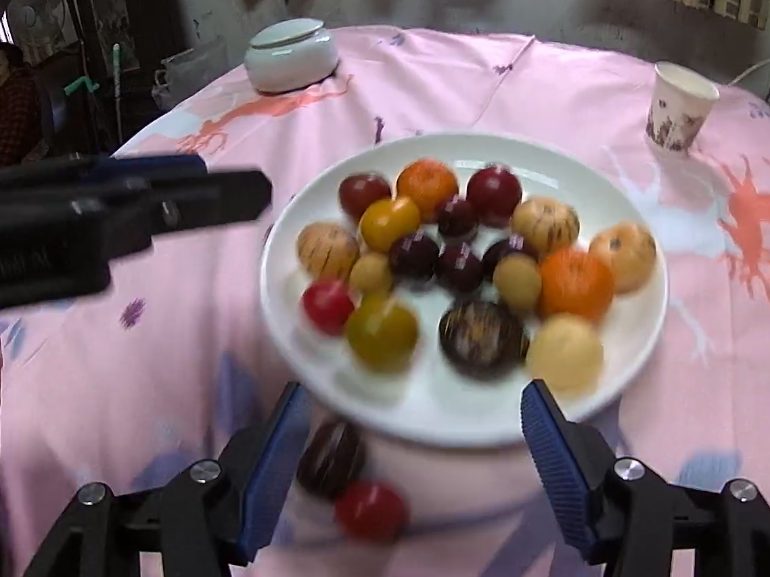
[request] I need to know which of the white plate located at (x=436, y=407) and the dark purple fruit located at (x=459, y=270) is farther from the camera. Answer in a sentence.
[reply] In this photo, of the white plate located at (x=436, y=407) and the dark purple fruit located at (x=459, y=270), the more distant one is the dark purple fruit.
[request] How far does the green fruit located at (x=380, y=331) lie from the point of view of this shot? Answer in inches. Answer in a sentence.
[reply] The estimated depth of the green fruit located at (x=380, y=331) from the camera is 8.1 inches.
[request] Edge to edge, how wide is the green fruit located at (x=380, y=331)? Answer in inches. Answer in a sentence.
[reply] To fit around the green fruit located at (x=380, y=331), the fingers should spread 1.4 inches.
